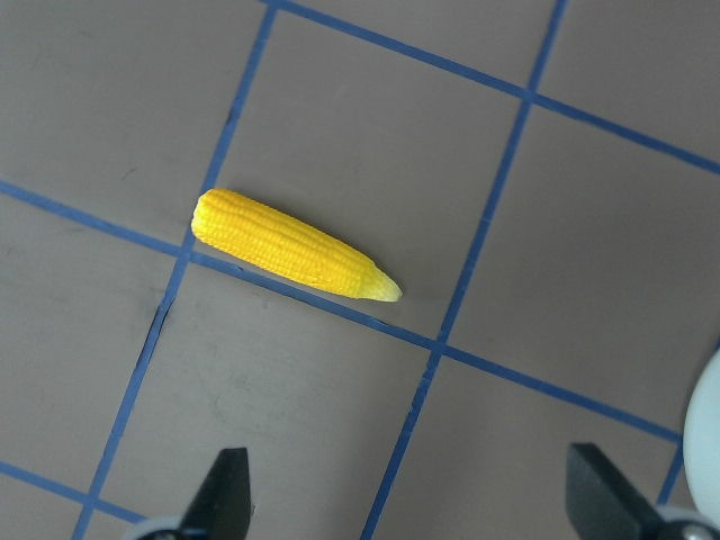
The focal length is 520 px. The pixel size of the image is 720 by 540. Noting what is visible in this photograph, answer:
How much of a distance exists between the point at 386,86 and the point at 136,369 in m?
0.336

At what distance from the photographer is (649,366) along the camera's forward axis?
1.532 feet

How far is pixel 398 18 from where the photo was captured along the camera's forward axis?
46.3 centimetres

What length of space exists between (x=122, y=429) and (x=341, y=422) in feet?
0.641

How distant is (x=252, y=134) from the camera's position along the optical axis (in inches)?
18.20

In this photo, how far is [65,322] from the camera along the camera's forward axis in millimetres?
461

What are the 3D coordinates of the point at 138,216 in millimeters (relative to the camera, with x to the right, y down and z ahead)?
(-201, -47, 462)

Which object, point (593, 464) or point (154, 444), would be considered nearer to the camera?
point (593, 464)

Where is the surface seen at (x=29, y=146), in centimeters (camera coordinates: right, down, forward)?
(-29.7, -10.8, 46.0)

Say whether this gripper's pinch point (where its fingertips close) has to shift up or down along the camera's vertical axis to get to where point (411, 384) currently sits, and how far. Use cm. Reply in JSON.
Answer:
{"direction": "down", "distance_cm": 4.5}

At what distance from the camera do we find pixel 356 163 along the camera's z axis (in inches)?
18.26

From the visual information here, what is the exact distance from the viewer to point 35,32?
1.506 ft

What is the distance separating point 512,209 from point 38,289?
42.7 cm

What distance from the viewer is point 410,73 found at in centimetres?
46.3

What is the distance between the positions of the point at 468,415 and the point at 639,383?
157mm

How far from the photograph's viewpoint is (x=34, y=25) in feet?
1.506

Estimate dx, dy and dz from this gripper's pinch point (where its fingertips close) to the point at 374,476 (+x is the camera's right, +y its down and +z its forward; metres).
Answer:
(-0.004, 0.127, 0.305)

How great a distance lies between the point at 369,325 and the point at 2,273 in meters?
0.329

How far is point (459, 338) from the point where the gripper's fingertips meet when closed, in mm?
314

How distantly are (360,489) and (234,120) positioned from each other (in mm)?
348

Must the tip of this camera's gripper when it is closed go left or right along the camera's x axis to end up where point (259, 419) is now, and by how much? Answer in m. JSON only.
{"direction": "left", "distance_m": 0.106}

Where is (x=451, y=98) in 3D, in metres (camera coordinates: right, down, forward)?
(0.077, -0.152, 0.464)

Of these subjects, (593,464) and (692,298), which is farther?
(692,298)

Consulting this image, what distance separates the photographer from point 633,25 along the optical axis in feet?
1.526
